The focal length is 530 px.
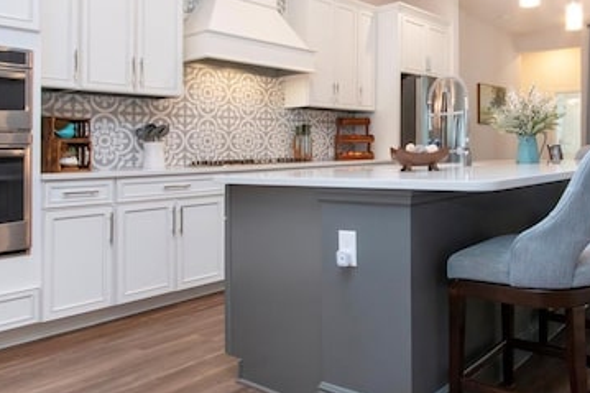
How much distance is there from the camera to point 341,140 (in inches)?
217

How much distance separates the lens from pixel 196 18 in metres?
4.07

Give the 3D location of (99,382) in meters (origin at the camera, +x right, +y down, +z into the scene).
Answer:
(-0.84, 0.80, 2.54)

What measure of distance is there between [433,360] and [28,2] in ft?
8.75

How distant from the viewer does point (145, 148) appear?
3941 mm

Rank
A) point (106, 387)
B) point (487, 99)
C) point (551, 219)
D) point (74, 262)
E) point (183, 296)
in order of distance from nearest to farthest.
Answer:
1. point (551, 219)
2. point (106, 387)
3. point (74, 262)
4. point (183, 296)
5. point (487, 99)

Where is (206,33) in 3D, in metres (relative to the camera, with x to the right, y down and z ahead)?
(-0.65, -1.20, 3.90)

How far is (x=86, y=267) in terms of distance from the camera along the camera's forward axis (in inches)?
127

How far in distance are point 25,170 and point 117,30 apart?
1.11 m

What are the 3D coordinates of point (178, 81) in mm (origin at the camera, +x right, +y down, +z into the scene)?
(-815, -823, 3808)

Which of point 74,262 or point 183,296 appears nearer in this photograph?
point 74,262

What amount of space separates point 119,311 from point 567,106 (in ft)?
28.1

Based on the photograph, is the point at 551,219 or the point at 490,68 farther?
the point at 490,68

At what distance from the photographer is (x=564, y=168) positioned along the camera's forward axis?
258 cm

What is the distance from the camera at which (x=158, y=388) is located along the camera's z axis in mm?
2441

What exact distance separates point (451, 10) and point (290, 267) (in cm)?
496

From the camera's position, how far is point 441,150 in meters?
2.45

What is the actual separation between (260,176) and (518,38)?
27.3ft

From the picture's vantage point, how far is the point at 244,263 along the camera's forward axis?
2441mm

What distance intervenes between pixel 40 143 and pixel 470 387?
257 centimetres

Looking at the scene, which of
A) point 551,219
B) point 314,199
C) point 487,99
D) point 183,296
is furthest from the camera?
point 487,99

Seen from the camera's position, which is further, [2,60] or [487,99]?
[487,99]

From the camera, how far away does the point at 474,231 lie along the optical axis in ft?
7.05
